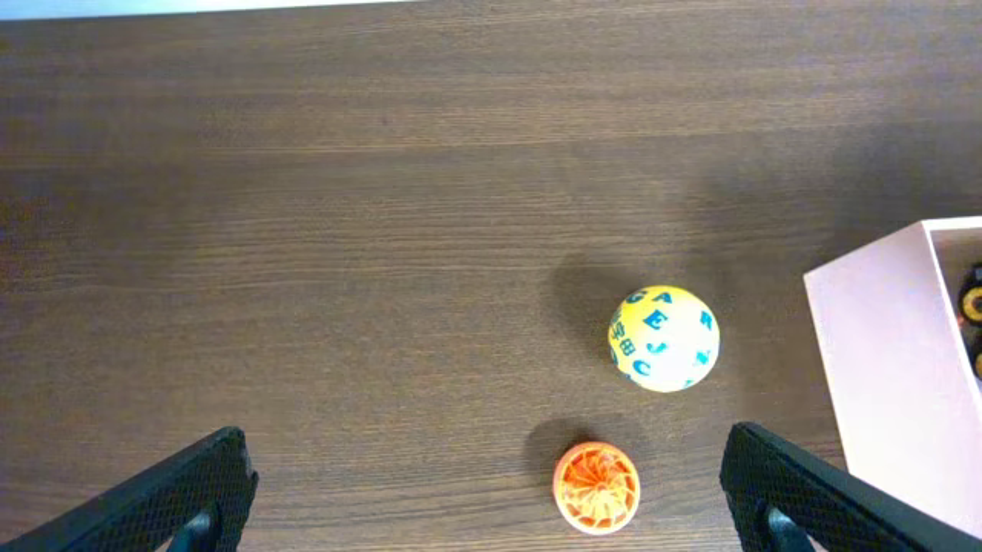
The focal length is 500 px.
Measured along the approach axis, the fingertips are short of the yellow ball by 17.4 centimetres.
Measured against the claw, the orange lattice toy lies right.
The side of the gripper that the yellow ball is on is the right.
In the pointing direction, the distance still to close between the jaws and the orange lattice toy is 14.4 centimetres.
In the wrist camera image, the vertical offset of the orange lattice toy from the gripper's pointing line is 16.9 centimetres down.
